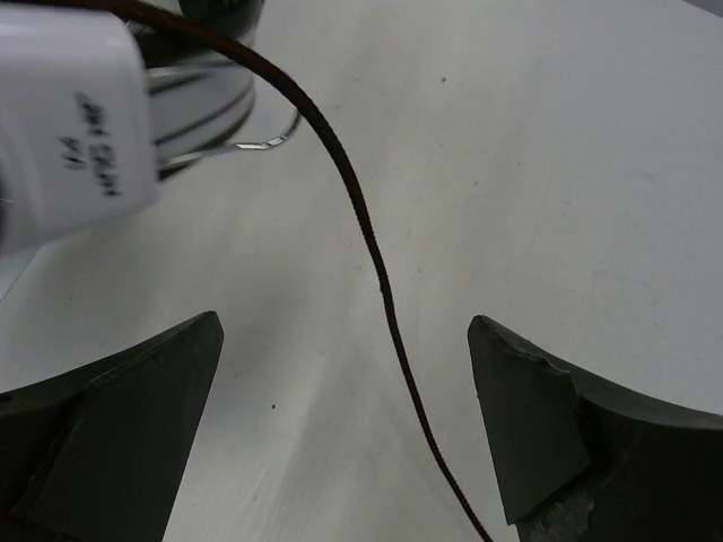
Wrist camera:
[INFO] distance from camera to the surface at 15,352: 10 inches.
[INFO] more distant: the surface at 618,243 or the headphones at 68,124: The surface at 618,243.
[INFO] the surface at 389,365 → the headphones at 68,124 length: 10 inches.
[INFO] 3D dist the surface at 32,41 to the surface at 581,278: 14 inches.
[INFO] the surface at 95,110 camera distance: 3 inches.
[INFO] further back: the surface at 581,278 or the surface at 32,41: The surface at 581,278.
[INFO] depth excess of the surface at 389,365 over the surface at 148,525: 8 inches.
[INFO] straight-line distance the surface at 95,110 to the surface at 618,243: 15 inches.
